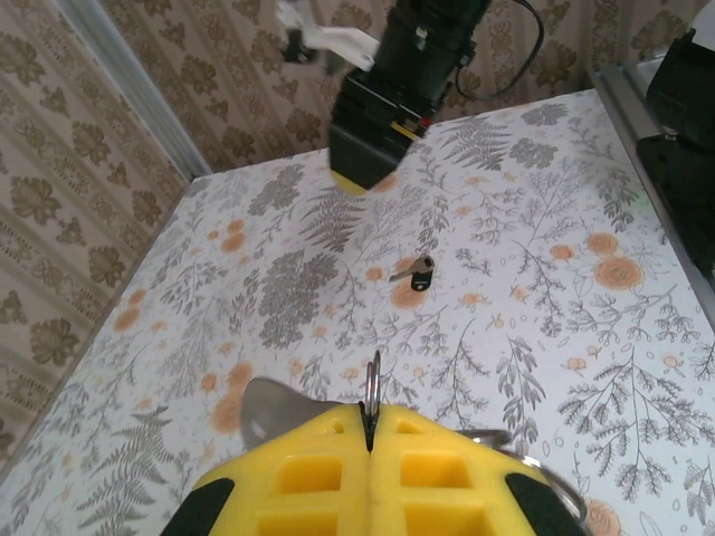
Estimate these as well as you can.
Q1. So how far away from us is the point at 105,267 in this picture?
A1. Seen from the camera, the point at 105,267 lies at a depth of 68.2 centimetres.

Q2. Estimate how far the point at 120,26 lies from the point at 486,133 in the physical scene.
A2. A straight line from the point at 486,133 to the point at 120,26 would be 61.3 centimetres long.

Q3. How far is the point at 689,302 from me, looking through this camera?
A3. The camera depth at the point at 689,302 is 36.6 centimetres.

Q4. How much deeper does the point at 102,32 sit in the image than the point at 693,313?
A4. The front-to-back separation from the point at 693,313 back to the point at 102,32 is 33.9 centimetres.

